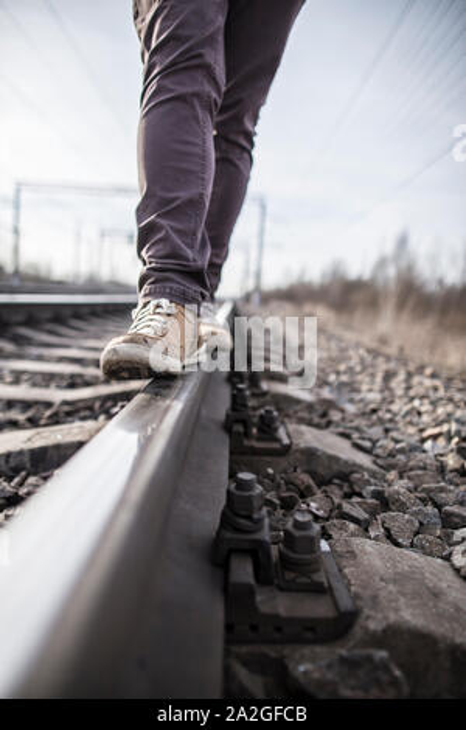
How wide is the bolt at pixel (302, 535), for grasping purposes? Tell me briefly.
Maybe 44 millimetres.

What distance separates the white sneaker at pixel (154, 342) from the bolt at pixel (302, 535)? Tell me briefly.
My estimate is 515 millimetres.

